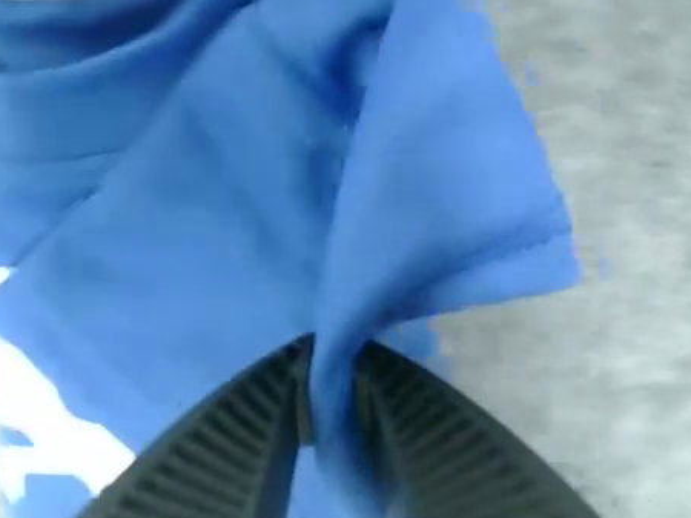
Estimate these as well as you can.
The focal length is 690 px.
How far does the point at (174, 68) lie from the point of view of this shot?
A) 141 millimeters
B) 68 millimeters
A

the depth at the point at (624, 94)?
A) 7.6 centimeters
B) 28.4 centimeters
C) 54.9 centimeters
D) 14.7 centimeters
D

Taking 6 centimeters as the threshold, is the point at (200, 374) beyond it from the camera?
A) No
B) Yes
B

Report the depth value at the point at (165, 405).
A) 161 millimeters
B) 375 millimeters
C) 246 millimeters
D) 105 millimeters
A

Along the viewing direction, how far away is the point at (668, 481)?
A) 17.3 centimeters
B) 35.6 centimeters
A

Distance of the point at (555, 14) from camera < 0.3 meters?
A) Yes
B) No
A

